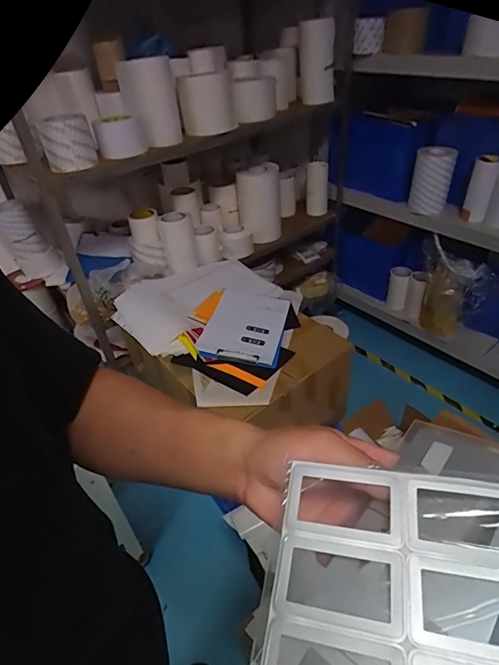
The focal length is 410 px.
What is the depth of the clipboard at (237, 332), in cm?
120.1
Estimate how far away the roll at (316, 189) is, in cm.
179.4
